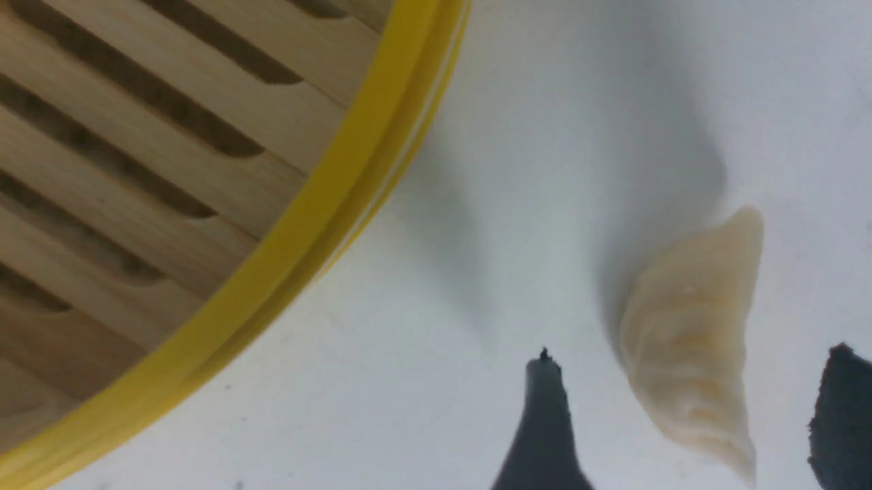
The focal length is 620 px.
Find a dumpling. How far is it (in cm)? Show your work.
Position in the image: (691, 295)
Edges: (619, 341), (744, 345)
Apparent size = √((744 - 619)² + (345 - 341)²) = 125 px
Real size ≈ 2.8 cm
Depth = focal length · real size / apparent size = 620 · 2.8 / 125 = 13.9 cm
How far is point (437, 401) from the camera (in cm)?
14.5
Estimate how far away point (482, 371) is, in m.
0.145
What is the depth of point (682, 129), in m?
0.141
